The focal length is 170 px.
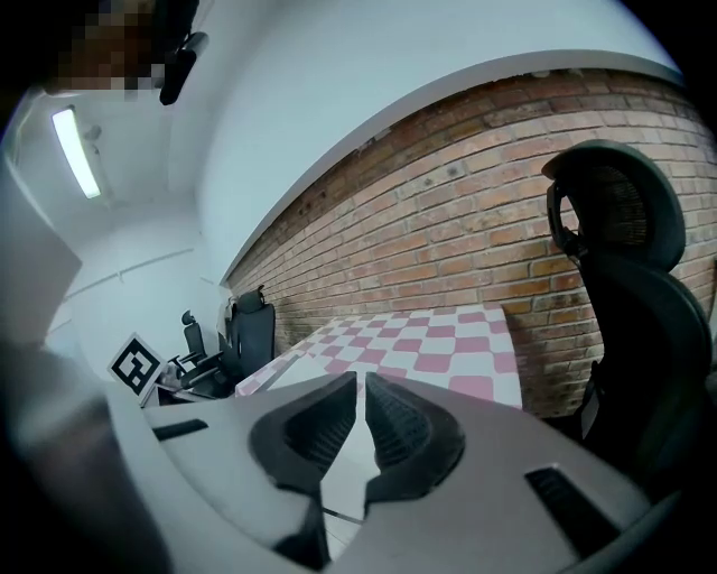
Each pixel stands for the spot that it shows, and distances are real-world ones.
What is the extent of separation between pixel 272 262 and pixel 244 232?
302 mm

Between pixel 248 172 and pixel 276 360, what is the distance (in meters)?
1.084

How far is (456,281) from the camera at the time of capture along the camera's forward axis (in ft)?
1.775

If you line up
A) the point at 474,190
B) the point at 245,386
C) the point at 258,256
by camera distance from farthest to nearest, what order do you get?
the point at 258,256 → the point at 245,386 → the point at 474,190

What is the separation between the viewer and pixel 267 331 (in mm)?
993

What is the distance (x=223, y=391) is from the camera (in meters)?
1.041

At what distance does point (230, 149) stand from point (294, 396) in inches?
65.20

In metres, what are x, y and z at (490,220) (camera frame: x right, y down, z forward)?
(0.392, -0.203, 0.420)

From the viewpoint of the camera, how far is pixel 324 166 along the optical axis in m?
0.583

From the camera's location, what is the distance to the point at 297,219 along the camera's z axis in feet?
2.917

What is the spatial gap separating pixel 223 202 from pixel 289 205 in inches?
35.13

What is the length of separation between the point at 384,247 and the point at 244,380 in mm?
761

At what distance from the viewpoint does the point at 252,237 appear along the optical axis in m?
1.044

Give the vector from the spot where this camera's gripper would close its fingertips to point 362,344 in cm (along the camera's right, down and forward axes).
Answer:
(1.3, 14.3, 45.6)

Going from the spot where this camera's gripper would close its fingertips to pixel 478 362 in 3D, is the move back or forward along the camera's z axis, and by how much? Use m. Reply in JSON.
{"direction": "forward", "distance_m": 0.191}

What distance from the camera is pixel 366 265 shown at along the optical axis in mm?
731

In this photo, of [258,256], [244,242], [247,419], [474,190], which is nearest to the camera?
[247,419]

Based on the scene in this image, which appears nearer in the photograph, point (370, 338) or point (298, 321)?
point (370, 338)

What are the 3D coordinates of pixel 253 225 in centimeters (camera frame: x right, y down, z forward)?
(-67.7, -39.1, 93.9)

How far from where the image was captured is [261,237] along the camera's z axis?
3.893ft

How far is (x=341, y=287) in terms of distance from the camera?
86.6cm

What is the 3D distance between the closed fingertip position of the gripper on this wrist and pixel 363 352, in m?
0.432

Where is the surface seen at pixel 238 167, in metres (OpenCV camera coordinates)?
(-0.839, -0.822, 0.868)

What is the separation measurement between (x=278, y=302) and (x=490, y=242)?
4.739ft

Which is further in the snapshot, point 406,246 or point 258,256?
point 258,256

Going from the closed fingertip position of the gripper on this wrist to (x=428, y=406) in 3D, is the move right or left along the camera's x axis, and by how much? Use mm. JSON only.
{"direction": "right", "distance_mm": 37}
